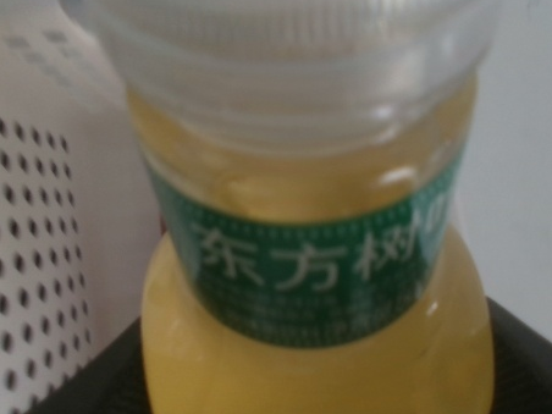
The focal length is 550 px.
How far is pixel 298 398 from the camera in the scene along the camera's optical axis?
10.7 centimetres

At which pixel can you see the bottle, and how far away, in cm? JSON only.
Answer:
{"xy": [315, 305], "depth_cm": 18.4}

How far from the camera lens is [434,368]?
124mm

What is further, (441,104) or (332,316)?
(441,104)

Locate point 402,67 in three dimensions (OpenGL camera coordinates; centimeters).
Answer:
(6.1, 6.7, -26.4)

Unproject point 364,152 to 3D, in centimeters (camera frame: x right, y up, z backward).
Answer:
(4.2, 2.6, -25.9)

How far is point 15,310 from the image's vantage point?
244 millimetres

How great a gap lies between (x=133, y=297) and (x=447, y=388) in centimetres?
24.2

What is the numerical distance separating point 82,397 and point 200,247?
0.139m

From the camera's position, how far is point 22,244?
0.856 feet

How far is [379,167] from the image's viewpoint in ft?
0.836

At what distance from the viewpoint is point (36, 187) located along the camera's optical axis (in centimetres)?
28.1

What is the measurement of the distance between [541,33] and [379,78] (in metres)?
0.159

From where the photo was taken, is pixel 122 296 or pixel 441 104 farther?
pixel 122 296

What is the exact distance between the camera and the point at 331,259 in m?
0.209

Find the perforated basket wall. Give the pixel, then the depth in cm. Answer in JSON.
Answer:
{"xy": [22, 231], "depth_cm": 26.3}

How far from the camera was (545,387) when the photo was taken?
8.1 centimetres

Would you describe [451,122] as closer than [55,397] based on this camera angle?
No

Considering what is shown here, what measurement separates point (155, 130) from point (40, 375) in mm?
121
